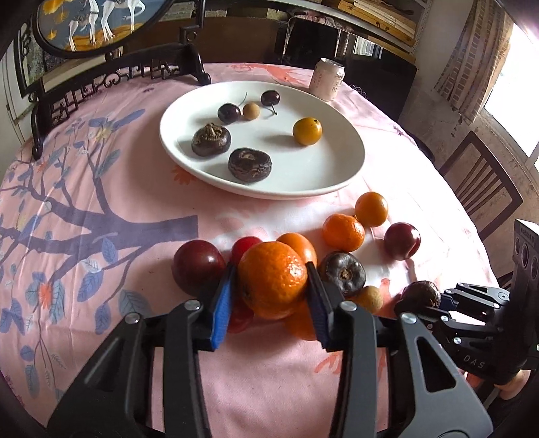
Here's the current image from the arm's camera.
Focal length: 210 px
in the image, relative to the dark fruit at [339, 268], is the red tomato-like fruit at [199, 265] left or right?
Left
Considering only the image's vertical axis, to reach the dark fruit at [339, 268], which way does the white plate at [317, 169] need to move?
Down
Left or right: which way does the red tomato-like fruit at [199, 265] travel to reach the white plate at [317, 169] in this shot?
Right
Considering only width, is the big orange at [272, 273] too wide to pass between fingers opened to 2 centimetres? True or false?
True
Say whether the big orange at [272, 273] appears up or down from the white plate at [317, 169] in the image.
Down
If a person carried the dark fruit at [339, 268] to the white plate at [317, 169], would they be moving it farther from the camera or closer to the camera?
Farther
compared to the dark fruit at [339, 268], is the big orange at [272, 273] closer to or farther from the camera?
Closer
